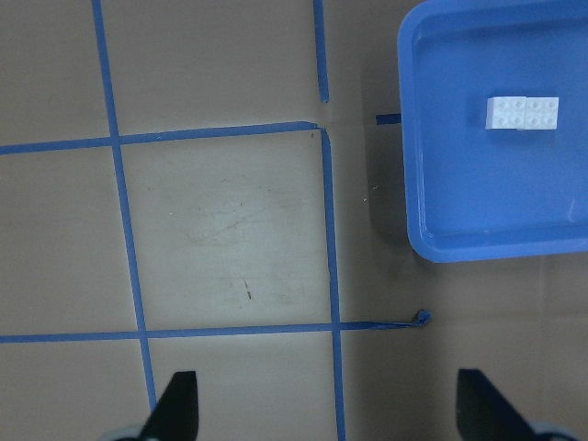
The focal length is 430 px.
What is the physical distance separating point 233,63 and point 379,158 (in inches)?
7.54

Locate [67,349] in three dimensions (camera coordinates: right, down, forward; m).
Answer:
(-0.292, 0.163, 0.543)

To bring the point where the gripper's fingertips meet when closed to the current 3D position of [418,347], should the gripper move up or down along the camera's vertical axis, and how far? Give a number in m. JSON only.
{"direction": "down", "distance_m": 0.094}

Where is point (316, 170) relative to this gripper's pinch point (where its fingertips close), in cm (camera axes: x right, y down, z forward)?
(1.0, -11.6, 32.2)

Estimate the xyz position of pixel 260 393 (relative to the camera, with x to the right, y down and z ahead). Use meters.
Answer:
(-0.045, 0.217, 0.538)

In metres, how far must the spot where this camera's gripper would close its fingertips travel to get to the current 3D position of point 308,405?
0.415

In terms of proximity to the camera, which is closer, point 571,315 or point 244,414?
point 571,315

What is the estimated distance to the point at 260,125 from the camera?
0.477m

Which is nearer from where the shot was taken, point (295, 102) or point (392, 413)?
point (295, 102)

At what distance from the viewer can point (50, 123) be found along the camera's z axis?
1.610 feet

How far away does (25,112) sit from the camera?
0.490m

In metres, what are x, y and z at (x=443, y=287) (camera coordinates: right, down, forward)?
(0.172, 0.076, 0.498)

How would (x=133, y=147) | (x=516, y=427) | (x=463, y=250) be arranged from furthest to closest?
(x=133, y=147) → (x=463, y=250) → (x=516, y=427)

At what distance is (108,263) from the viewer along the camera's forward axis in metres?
0.518

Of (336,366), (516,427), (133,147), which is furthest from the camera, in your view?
(336,366)

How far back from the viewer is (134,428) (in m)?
0.555

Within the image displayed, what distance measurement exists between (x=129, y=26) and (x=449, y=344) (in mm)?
517

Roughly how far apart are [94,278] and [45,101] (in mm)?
215

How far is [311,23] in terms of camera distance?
45.4 centimetres

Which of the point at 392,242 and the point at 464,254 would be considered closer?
the point at 464,254

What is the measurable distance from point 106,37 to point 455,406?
0.596 metres

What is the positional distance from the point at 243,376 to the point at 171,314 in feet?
0.391

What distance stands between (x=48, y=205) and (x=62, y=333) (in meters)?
0.165

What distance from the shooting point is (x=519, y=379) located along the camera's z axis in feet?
1.688

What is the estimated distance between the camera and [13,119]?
1.615ft

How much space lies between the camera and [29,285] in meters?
0.529

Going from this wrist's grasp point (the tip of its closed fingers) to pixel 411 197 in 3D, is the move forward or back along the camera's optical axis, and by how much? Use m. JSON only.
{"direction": "forward", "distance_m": 0.291}
